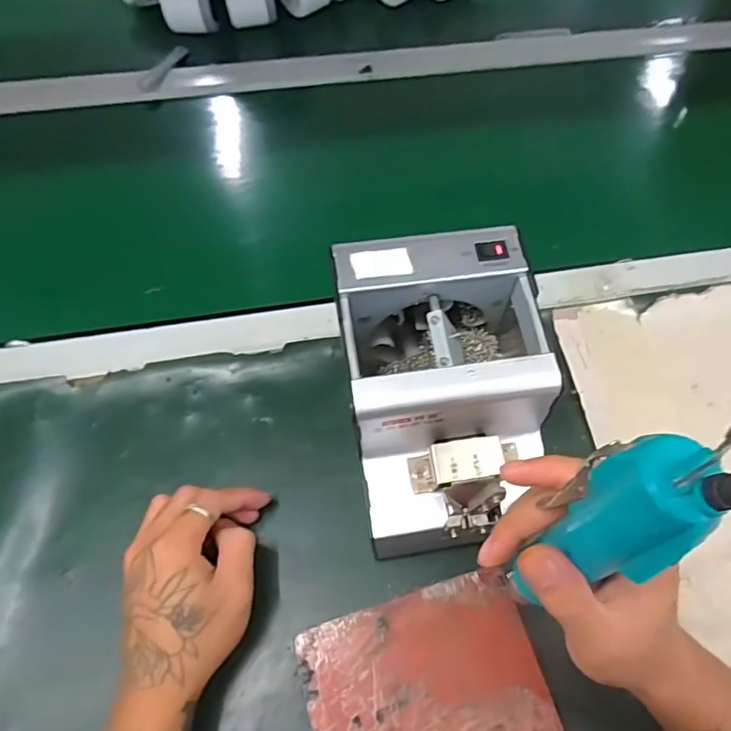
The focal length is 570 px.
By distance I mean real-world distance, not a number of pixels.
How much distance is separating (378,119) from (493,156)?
0.147 metres

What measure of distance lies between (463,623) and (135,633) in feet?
0.663

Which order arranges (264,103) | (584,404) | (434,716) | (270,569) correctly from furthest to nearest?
(264,103), (584,404), (270,569), (434,716)

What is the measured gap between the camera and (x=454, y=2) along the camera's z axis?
0.785 meters

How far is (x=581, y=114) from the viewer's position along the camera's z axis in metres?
0.653

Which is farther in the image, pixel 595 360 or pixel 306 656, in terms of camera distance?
pixel 595 360

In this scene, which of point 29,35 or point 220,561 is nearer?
point 220,561

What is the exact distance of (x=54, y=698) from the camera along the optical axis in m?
0.394

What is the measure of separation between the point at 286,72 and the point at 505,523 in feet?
2.049

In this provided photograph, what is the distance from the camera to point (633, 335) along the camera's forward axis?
49.6 cm

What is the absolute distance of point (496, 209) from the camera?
28.81 inches

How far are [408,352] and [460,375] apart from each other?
0.405 ft

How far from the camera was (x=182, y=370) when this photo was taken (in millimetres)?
499

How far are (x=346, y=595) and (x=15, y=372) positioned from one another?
1.088 feet

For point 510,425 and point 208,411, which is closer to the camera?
point 510,425

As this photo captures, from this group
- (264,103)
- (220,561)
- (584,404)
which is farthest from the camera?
(264,103)

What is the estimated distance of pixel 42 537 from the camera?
17.39 inches

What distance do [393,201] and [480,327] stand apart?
38.6 centimetres

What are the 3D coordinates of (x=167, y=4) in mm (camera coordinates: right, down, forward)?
(-222, -411, 723)

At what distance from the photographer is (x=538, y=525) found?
0.905 feet

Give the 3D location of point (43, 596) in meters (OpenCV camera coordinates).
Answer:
(-0.227, 0.167, 0.422)

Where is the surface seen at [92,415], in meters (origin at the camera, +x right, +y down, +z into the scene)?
(-0.216, 0.043, 0.483)

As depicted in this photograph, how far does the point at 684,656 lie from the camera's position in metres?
0.280
